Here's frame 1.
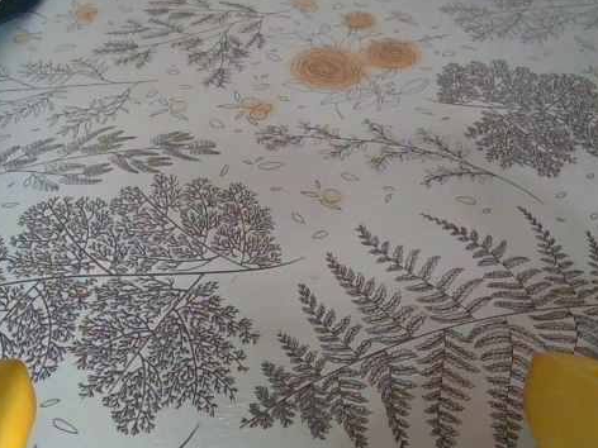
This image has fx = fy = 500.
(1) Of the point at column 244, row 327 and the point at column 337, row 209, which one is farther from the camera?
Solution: The point at column 337, row 209
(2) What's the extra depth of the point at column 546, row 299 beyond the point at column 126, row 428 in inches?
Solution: 1.5 in
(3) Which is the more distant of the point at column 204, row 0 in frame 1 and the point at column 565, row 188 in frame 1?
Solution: The point at column 204, row 0 in frame 1
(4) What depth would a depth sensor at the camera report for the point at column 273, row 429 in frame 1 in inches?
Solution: 6.2 in
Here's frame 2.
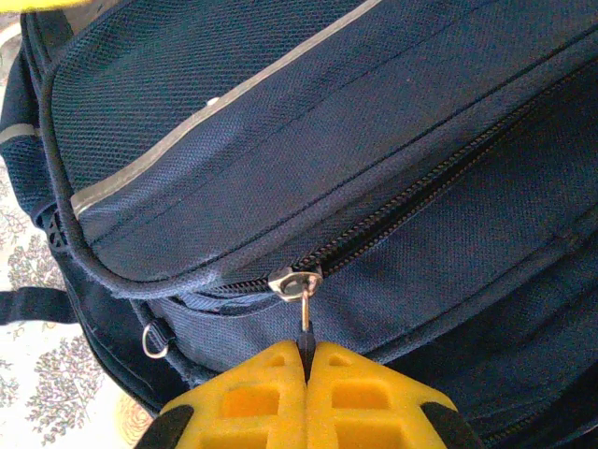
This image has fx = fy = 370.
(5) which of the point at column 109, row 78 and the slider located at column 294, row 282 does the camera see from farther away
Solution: The point at column 109, row 78
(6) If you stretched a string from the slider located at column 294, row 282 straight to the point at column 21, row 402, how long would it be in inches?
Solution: 9.4 in
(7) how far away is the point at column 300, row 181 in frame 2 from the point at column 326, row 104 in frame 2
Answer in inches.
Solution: 1.1 in
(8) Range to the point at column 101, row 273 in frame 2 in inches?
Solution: 4.1 in
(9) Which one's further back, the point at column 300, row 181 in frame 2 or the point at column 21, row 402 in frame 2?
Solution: The point at column 21, row 402 in frame 2
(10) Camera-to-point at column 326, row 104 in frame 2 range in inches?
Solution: 4.3 in
